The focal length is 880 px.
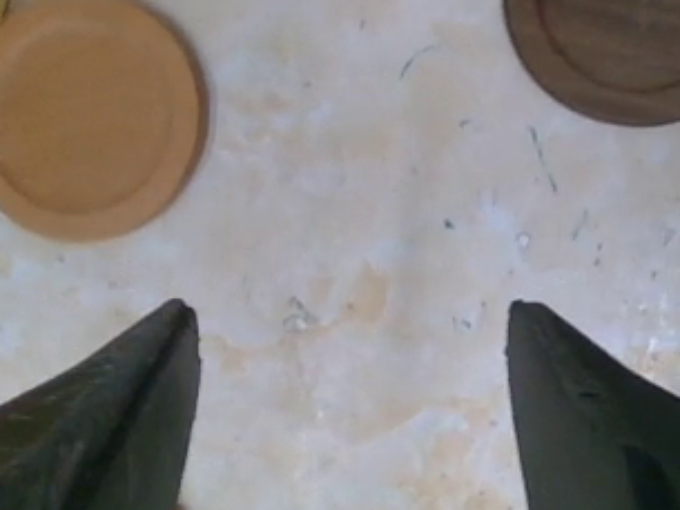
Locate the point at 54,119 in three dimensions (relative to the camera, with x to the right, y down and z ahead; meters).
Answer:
(-0.102, -0.049, 0.313)

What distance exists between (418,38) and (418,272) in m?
0.081

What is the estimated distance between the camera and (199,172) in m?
0.312

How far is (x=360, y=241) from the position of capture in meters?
0.305

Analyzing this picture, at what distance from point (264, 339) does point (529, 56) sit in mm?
134

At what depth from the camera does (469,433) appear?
11.96 inches

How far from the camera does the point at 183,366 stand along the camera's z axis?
0.443 feet

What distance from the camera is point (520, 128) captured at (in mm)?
295

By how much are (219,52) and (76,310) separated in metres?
0.106

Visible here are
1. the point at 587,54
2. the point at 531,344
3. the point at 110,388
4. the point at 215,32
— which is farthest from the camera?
the point at 215,32

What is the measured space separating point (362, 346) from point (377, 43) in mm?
106

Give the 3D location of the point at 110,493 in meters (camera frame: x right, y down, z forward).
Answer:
(-0.025, 0.025, 0.097)

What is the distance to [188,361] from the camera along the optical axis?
0.137 m

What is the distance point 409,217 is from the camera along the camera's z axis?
30.2 centimetres

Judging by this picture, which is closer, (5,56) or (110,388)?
(110,388)

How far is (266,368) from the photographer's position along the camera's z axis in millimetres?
313

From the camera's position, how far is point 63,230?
1.033 feet

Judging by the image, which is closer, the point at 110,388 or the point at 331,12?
the point at 110,388

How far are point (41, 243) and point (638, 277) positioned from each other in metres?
0.212

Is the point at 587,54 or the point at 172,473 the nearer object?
the point at 172,473

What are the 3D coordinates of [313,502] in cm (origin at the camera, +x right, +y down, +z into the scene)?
(-0.9, 8.6, 31.3)

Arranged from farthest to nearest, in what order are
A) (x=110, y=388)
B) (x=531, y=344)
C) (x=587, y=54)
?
(x=587, y=54) → (x=531, y=344) → (x=110, y=388)

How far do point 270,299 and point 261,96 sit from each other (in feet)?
0.234
